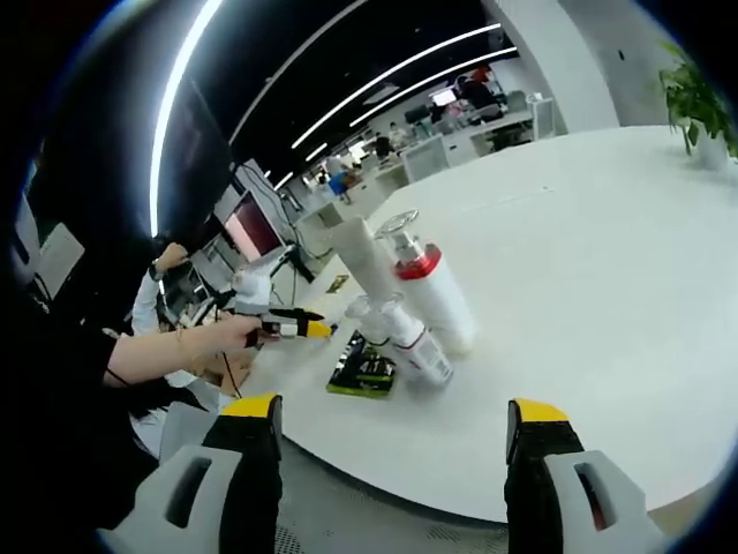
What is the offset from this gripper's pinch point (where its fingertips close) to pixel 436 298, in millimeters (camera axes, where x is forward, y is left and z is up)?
(90, -36, 46)

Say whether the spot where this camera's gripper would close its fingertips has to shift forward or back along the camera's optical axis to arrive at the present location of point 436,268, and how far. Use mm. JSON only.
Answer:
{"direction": "forward", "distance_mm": 81}

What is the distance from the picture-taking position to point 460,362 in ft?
0.853

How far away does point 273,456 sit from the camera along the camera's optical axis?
0.070 metres

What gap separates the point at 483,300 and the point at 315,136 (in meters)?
5.710

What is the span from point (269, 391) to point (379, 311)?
366 mm

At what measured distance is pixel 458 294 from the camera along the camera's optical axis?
234mm

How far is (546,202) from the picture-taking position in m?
0.401

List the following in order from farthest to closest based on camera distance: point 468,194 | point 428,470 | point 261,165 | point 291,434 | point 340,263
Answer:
point 261,165 → point 340,263 → point 468,194 → point 291,434 → point 428,470

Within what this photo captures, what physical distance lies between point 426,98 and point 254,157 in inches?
157.87

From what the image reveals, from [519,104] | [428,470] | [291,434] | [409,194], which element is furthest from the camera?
[519,104]

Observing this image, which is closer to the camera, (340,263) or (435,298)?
(435,298)

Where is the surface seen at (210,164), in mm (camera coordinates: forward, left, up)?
(514, 511, 364)

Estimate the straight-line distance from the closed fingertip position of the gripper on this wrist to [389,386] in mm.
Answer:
171

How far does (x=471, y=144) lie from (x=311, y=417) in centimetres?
246.3

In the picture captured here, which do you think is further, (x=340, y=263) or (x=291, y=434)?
(x=340, y=263)

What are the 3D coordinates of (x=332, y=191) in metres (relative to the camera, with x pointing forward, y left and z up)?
(2.995, 0.675, 1.280)

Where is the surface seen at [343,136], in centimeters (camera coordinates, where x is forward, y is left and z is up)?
(472.8, 92.7, 344.1)

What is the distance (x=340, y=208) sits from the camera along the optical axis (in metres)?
3.015

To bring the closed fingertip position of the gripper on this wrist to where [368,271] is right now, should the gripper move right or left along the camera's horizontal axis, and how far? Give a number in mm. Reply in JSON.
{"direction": "left", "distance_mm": 26}

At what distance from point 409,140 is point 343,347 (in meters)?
5.643

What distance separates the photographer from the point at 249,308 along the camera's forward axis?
0.385m

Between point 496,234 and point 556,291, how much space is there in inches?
7.78

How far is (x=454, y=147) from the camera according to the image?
197.4 centimetres

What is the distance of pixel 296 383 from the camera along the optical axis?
1.291ft

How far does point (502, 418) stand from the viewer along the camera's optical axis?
0.182 meters
